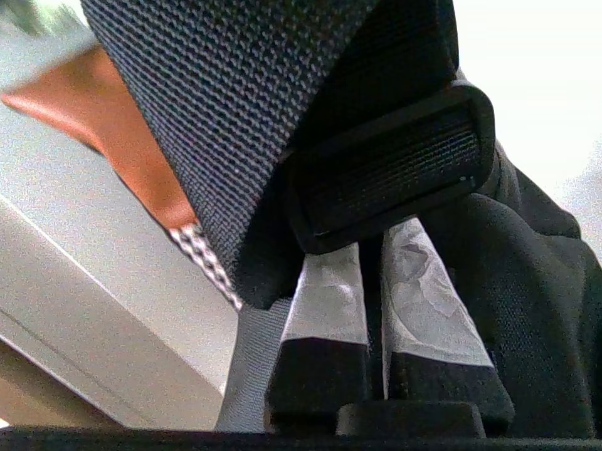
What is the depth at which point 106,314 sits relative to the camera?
0.507 meters

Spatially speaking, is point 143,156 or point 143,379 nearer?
point 143,156

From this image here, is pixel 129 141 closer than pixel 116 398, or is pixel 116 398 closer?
pixel 129 141

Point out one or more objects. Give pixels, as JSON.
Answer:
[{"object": "plastic buckle", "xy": [388, 163]}]

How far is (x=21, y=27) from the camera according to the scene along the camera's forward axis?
37.8 centimetres

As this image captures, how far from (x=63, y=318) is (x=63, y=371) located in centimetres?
6.6

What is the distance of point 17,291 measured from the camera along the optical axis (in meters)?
0.466

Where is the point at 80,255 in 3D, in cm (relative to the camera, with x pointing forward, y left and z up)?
(48.3, 25.5, -3.5)

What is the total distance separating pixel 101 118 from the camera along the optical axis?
37.2 centimetres

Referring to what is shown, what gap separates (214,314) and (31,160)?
272mm

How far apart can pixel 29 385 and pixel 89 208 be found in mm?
306

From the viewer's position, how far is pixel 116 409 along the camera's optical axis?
52.7 centimetres

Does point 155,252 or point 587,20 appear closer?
point 587,20

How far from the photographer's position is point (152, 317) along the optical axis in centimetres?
52.5

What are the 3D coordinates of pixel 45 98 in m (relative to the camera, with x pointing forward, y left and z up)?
(0.360, 0.220, 0.110)

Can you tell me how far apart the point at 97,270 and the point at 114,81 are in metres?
0.228

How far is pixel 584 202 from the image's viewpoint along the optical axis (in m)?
0.418

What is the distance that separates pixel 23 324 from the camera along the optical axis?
47.3 cm
